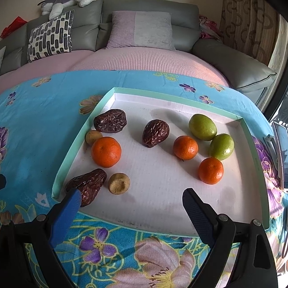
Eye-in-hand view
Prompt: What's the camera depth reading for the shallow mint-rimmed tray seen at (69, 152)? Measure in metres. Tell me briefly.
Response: The shallow mint-rimmed tray seen at (69, 152) sits about 0.154 m away.

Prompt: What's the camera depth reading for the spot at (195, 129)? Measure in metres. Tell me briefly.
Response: The spot at (195, 129) sits about 0.211 m away.

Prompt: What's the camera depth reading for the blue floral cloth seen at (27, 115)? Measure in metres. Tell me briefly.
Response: The blue floral cloth seen at (27, 115) sits about 0.237 m away.

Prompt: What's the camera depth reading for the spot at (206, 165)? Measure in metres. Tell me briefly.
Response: The spot at (206, 165) sits about 0.160 m away.

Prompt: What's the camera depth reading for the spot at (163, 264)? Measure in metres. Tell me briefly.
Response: The spot at (163, 264) sits about 0.104 m away.

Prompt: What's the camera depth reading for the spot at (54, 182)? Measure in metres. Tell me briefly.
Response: The spot at (54, 182) sits about 0.124 m away.

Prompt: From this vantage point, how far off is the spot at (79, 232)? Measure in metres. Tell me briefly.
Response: About 0.117 m.

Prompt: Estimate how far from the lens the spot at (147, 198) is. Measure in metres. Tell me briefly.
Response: 0.154 m, roughly.

